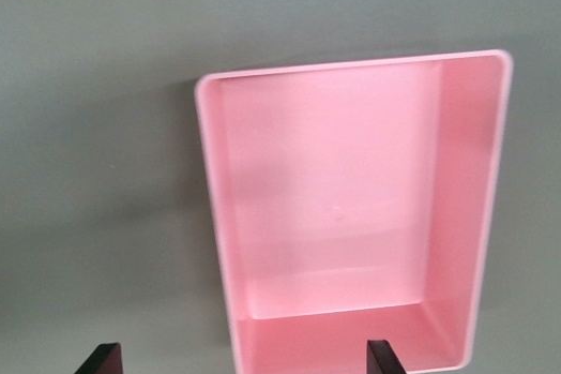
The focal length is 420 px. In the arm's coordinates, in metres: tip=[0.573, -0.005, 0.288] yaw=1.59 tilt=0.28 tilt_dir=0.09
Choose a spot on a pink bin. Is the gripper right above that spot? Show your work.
Pink bin: at (353, 170)
Spot straight below the gripper: (252, 148)
Gap right in the picture ≈ 0.108 m
Gap up in the picture ≈ -0.027 m
Picture right, in the arm's axes = (cos(yaw), sin(yaw)) = (cos(1.59), sin(1.59)) = (-0.019, 1.000)
Picture up, in the arm's axes = (-sin(yaw), cos(yaw)) = (-1.000, -0.019)
Move = gap right × picture right + gap up × picture up = 0.108 × (-0.019, 1.000) + (-0.027) × (-1.000, -0.019) = (0.025, 0.109) m
Target = tip + move = (0.573, -0.005) + (0.025, 0.109) = (0.598, 0.104) m
Distance to move = √(0.025² + 0.109²) = 0.112 m
Lined up (within 0.02 m)? 0.112 ≥ 0.02, so no
